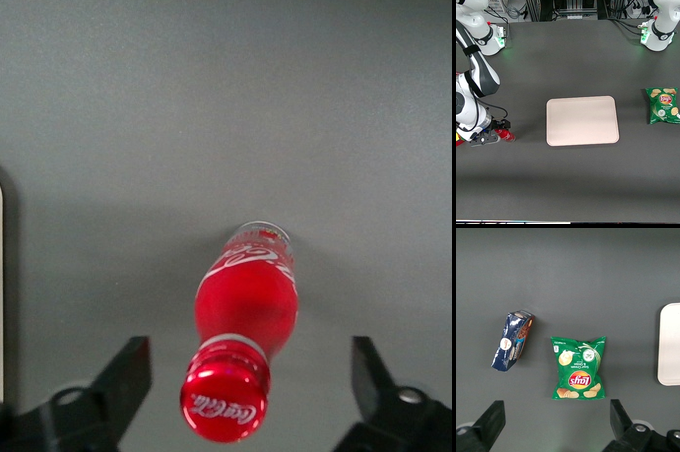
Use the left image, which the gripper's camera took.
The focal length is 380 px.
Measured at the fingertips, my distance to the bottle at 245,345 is 26mm.
